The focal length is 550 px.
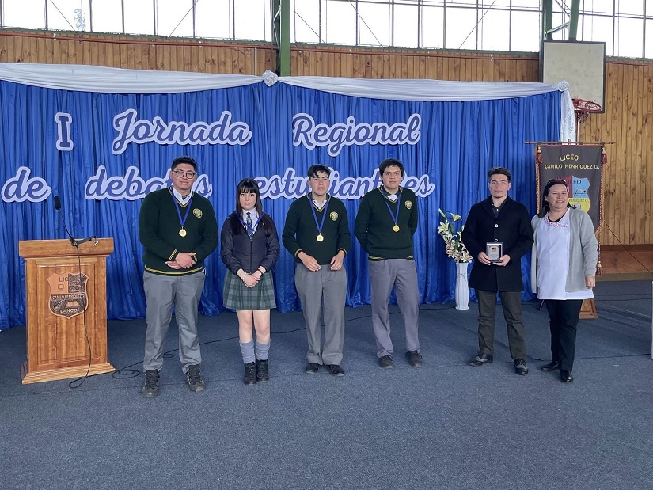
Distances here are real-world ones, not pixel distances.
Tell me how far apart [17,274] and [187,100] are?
96.1 inches

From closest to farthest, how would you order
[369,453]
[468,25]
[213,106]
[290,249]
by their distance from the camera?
1. [369,453]
2. [290,249]
3. [213,106]
4. [468,25]

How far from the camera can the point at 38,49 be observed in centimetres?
644

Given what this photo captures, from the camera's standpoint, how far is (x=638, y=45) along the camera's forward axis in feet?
28.4

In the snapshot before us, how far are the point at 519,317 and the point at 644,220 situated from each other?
5.88 m

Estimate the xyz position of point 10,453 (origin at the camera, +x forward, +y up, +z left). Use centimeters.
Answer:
(257, -100, 151)

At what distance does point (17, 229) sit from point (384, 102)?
4.16 m

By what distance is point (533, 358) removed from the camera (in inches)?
169

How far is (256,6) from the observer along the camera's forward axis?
739 cm

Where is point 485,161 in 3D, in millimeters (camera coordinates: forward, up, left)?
(6668, 1005, -1911)

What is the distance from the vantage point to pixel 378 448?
8.86 ft

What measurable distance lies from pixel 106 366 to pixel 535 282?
3.09m

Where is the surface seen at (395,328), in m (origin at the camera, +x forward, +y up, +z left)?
(5.24, -0.79, -0.65)

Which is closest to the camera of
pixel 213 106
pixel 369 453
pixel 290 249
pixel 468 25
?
pixel 369 453

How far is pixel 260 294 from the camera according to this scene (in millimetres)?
3593

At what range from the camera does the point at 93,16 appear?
22.4 ft

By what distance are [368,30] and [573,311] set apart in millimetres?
5411

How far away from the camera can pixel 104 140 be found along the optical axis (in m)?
5.47

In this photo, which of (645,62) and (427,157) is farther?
(645,62)

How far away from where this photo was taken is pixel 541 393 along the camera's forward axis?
350 cm

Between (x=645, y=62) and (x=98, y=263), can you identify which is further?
(x=645, y=62)

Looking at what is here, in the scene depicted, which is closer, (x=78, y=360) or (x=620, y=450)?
(x=620, y=450)

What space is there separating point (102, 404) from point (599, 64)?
7690 millimetres
